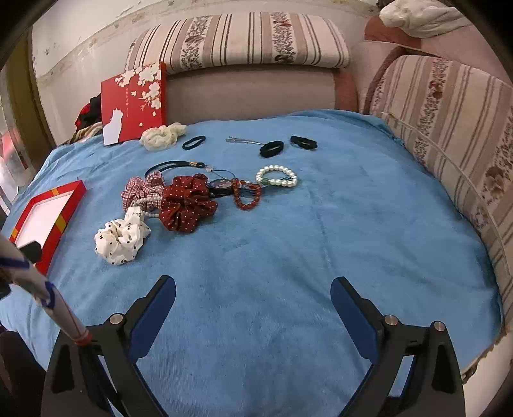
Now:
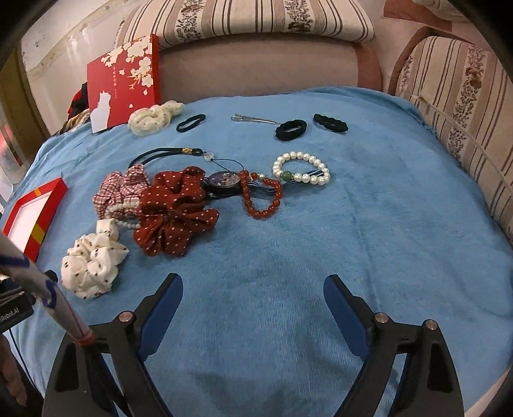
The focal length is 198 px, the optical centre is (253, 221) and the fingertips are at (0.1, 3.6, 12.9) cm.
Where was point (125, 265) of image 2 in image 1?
[148, 239]
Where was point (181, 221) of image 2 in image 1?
[192, 207]
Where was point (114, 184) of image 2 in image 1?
[137, 185]
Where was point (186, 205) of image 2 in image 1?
[196, 196]
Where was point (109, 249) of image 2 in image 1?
[139, 225]
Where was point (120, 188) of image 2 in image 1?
[142, 188]
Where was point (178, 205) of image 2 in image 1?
[191, 195]
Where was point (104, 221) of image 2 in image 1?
[134, 207]
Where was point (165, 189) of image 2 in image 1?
[181, 187]
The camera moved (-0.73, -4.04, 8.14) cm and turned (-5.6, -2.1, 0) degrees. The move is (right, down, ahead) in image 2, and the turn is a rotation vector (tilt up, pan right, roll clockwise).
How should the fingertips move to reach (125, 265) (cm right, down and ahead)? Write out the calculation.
In image 1: (148, 239)
Lens distortion: too large to triangulate
Depth ~ 16.3 cm
Right of the camera ~ -12.8 cm
Down from the camera ~ 4.4 cm
From the fingertips = (right, down, depth) - fingertips = (-12.8, 4.4, 16.3) - (0.1, 3.6, 12.9) = (-12.9, 0.8, 3.4) cm
If I closed now, would that point be between the fingertips? no
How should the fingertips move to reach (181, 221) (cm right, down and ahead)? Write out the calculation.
In image 1: (192, 207)
Lens distortion: small
Without the rotation = (192, 207) rotated by (5.6, 2.1, 0) degrees = (199, 188)
Parallax in y = 188 - 221 = -33 px
Pixels from centre = 188 - 221 = -33 px
Depth = (focal length * move down - pixels from centre * move ahead) / parallax = (198 * (-4.04) - (-33) * 8.14) / (-33) = (-799.92 - (-268.62)) / (-33) = -531.3 / (-33) = 16.1 cm
Right of the camera ~ -6.1 cm
Down from the camera ~ 0.0 cm
From the fingertips = (right, down, depth) - fingertips = (-6.1, 0.0, 16.1) - (0.1, 3.6, 12.9) = (-6.2, -3.6, 3.2) cm
If I closed now, would that point be between the fingertips? no
